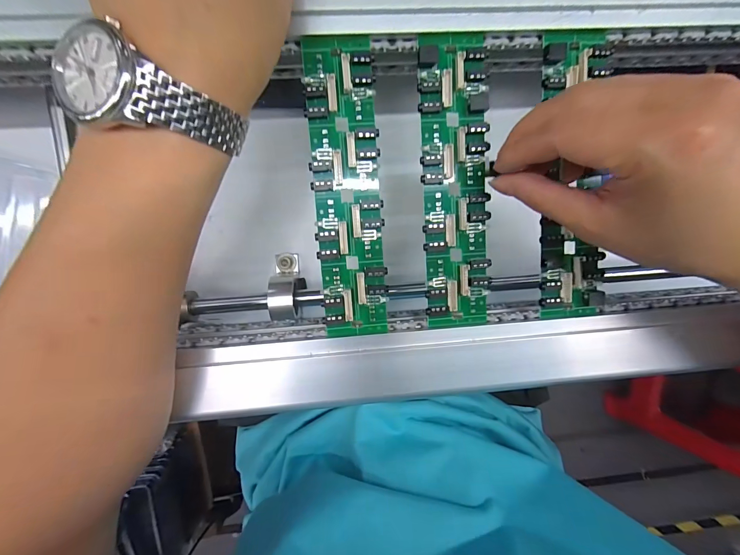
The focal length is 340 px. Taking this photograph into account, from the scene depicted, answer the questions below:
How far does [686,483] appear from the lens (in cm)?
108.5

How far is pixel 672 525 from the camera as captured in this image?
1148mm

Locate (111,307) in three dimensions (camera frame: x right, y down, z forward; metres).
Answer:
(-0.116, 0.013, 0.150)

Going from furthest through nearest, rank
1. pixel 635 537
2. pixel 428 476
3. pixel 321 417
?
pixel 321 417 > pixel 428 476 > pixel 635 537

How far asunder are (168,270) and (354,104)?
5.70 inches

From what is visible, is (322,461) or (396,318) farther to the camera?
(322,461)

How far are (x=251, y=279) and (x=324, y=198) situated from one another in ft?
0.491

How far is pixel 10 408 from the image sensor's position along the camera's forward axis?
0.474ft

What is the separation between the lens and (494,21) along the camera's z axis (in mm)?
206

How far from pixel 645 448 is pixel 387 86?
1355 millimetres

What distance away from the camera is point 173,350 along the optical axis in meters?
0.194

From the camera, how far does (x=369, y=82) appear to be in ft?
0.674

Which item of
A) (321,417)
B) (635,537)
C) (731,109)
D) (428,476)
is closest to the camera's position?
(731,109)

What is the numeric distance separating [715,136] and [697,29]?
0.563 feet

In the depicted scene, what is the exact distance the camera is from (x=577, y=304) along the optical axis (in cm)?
23.8

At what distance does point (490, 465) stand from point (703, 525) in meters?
1.425

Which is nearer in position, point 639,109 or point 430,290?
point 639,109

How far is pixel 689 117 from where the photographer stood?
0.123m

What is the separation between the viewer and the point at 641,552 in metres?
0.227

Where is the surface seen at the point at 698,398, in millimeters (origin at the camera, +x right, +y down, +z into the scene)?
(1083, 400, 1107)

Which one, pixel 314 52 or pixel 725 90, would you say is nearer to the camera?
pixel 725 90

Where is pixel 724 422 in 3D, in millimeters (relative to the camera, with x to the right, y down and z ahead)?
(1101, 450, 1043)

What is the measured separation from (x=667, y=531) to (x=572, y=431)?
1.690 feet
